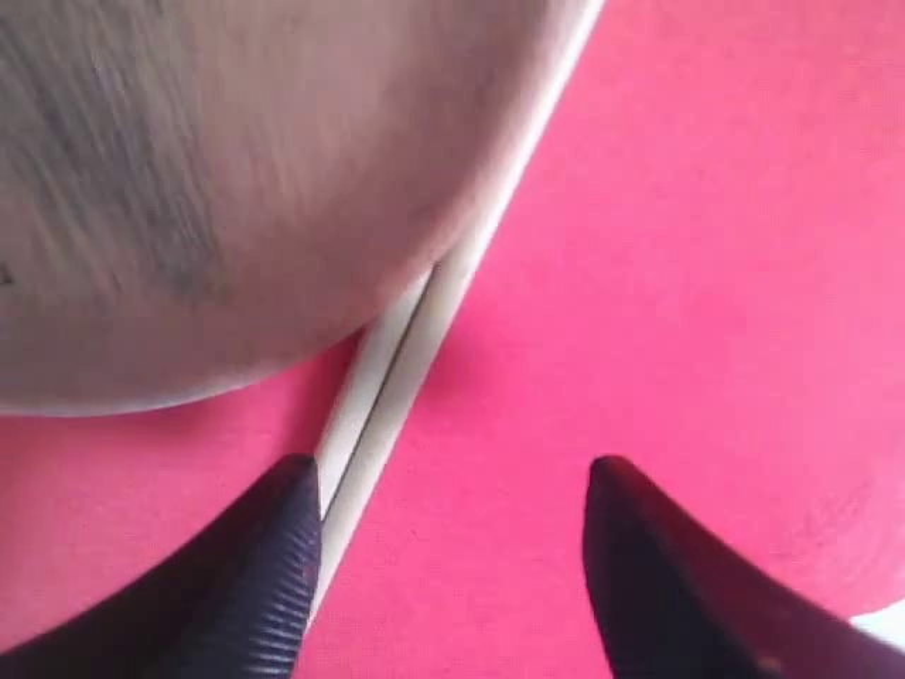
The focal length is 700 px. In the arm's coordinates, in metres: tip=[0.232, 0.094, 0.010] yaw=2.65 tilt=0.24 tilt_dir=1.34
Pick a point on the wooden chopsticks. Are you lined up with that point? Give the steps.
Wooden chopsticks: pixel (426, 318)
Spot straight below the gripper: (450, 430)
Offset right in the picture ≈ -0.005 m
Offset up in the picture ≈ 0.026 m
Picture right, in the arm's axes = (cos(yaw), sin(yaw)) = (cos(2.65), sin(2.65)) = (-0.882, 0.472)
Picture up, in the arm's axes = (-sin(yaw), cos(yaw)) = (-0.472, -0.882)
Move = offset right · picture right + offset up · picture up = -0.005 · (-0.882, 0.472) + 0.026 · (-0.472, -0.882) = (-0.008, -0.025) m
Goal = tip + move = (0.232, 0.094) + (-0.008, -0.025) = (0.224, 0.069) m
Length of the move = √((-0.008)² + (-0.025)²) = 0.026 m
Lined up (within 0.02 m)? 0.026 ≥ 0.02, so no
